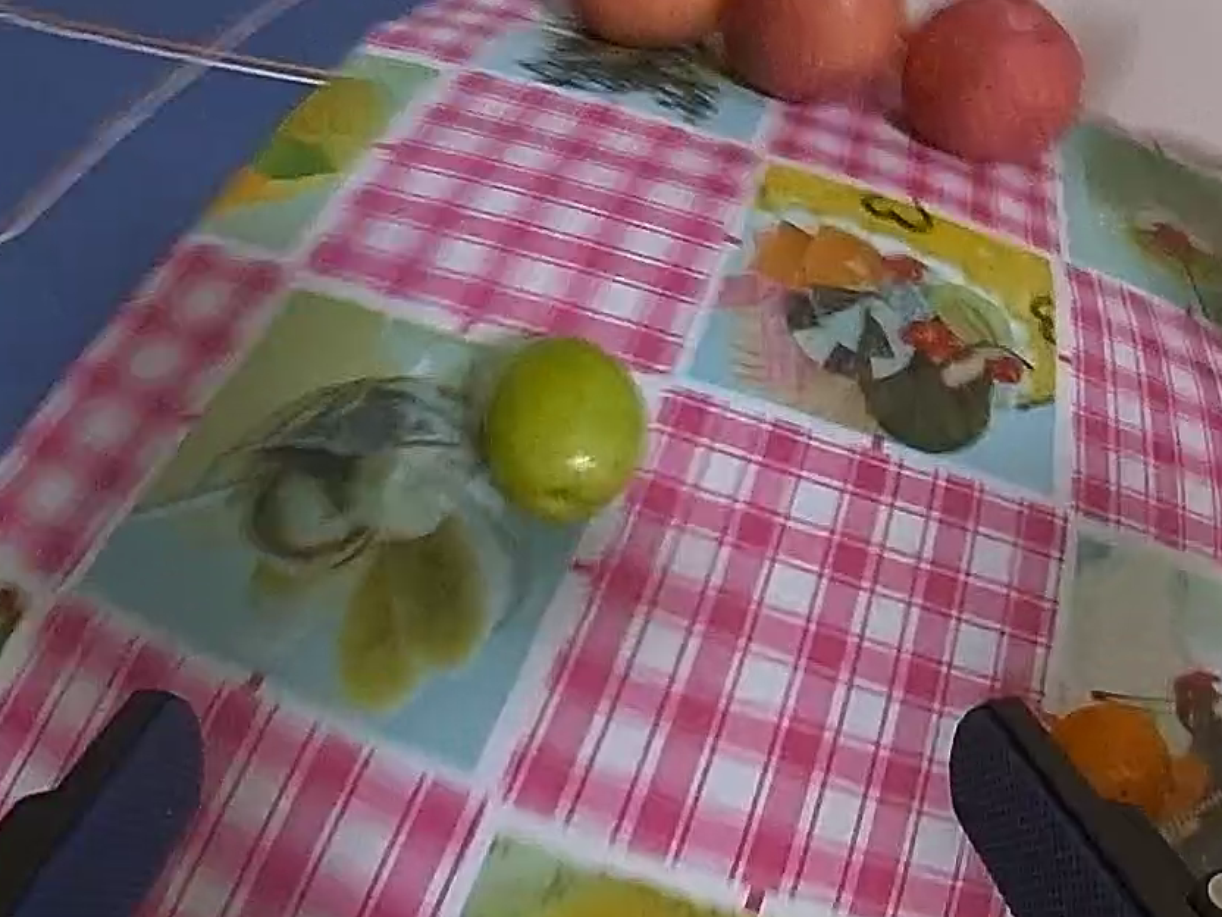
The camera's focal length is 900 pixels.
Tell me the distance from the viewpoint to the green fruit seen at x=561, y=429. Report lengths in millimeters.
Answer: 209
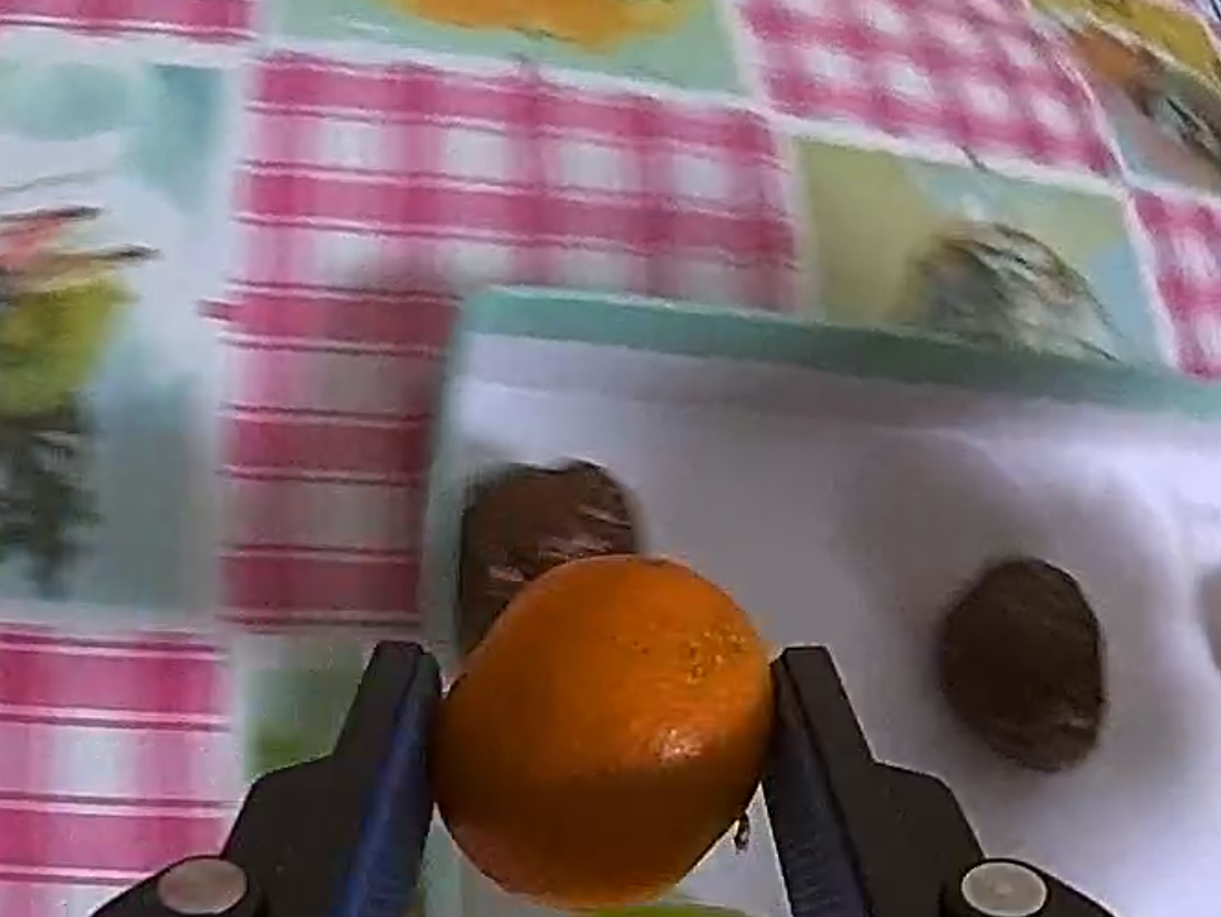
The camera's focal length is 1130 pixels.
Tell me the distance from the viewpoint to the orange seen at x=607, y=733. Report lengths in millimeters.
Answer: 100
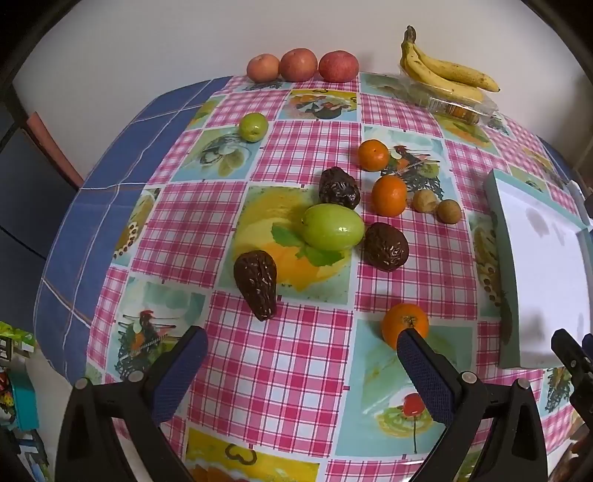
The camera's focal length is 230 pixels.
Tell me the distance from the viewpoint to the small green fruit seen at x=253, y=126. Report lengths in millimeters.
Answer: 247
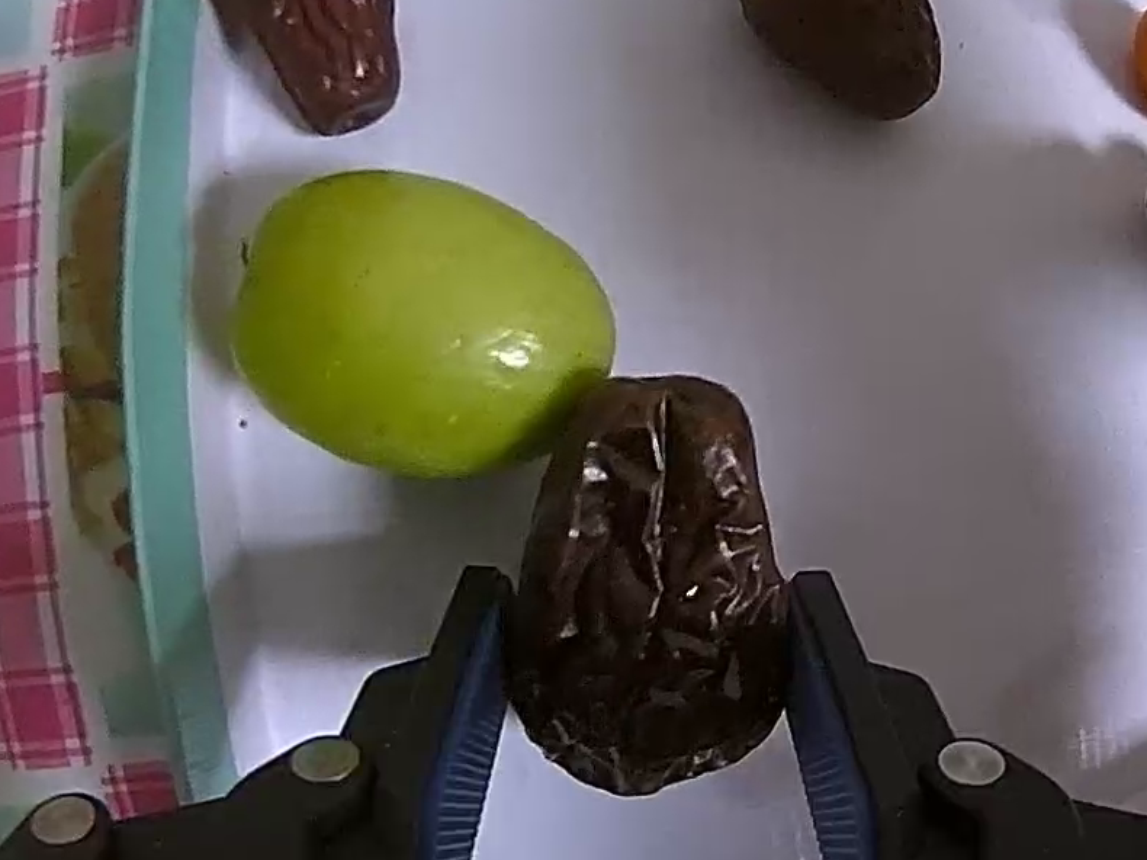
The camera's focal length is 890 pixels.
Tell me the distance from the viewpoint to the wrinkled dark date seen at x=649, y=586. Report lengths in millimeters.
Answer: 102
